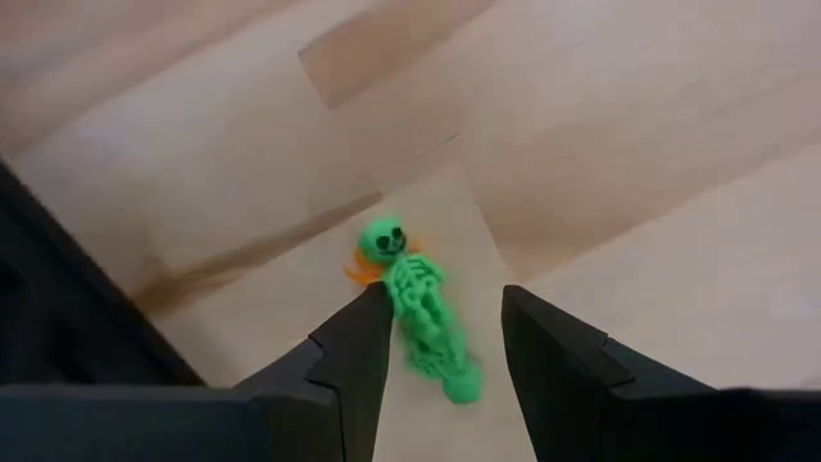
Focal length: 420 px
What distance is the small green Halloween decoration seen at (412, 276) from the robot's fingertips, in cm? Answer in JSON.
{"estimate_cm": 1.5}
